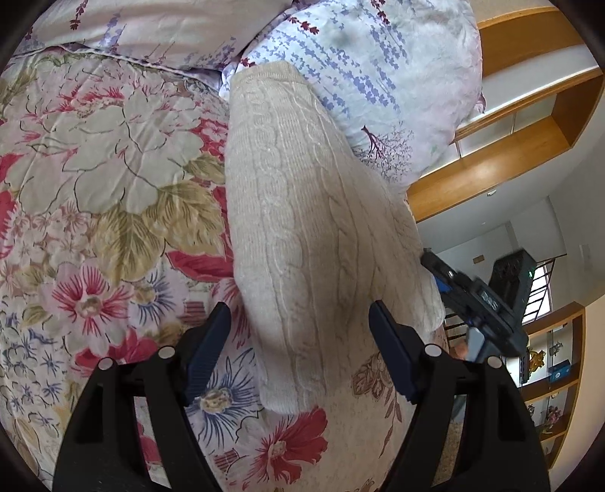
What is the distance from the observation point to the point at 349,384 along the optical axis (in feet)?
0.567

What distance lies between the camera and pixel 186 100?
151mm

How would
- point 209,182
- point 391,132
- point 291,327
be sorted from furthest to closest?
1. point 391,132
2. point 209,182
3. point 291,327

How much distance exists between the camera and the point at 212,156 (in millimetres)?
158

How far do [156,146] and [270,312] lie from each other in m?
0.124

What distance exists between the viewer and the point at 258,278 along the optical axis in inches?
4.63

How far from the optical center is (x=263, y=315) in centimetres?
11.4

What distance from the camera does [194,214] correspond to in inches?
5.17

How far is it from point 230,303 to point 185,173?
8.8cm

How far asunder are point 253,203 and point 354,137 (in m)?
0.195

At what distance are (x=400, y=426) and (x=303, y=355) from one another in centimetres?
21.9

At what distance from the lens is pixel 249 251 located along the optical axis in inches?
4.86

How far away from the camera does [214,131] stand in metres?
0.167

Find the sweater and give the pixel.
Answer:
[303,227]

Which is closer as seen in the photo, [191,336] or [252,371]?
[191,336]

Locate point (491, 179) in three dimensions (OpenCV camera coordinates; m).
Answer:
(1.309, -0.467, 1.141)

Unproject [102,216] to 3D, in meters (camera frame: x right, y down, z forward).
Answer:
(-0.098, -0.015, 0.082)

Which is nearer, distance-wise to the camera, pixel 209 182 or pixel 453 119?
pixel 209 182
